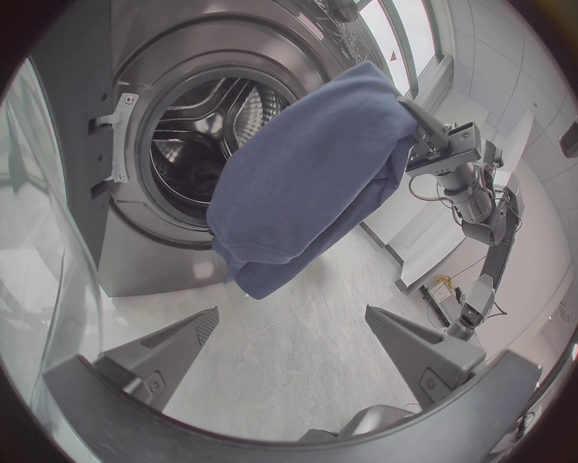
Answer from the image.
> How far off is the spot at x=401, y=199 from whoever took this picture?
200.1 centimeters.
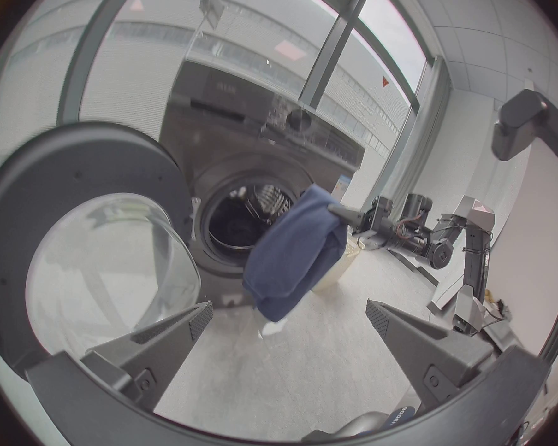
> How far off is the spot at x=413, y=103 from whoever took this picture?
137.0 centimeters.
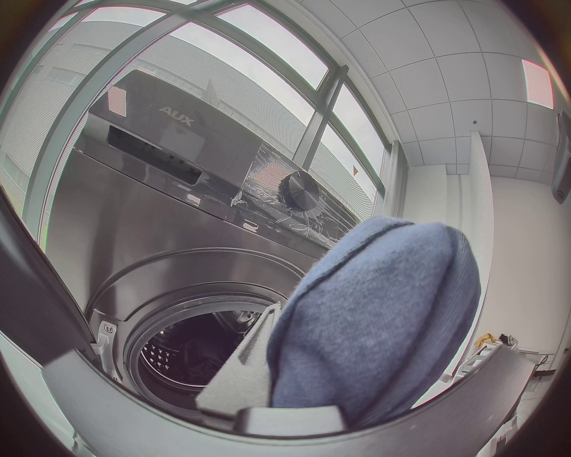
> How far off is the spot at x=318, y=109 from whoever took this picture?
116.6 centimeters.
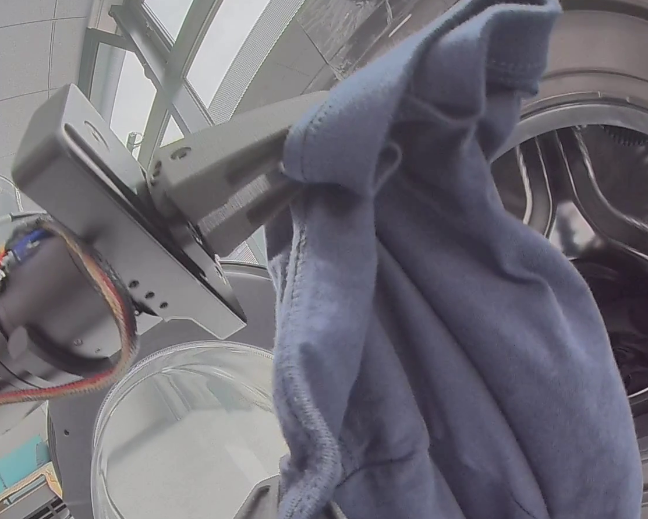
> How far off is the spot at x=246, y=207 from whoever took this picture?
9.4 centimeters.
